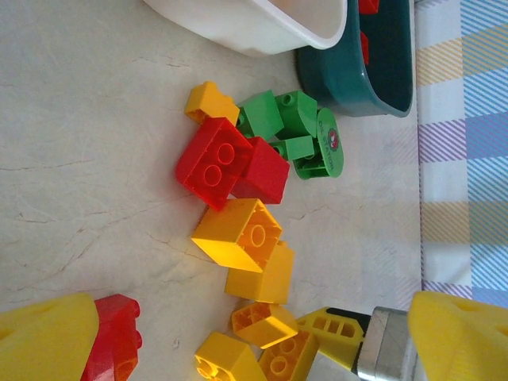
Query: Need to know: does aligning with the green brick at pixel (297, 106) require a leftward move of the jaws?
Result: nope
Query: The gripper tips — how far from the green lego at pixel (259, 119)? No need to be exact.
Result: 16cm
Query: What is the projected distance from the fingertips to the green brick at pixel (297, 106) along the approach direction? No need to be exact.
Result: 17cm
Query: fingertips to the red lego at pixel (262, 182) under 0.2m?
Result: yep
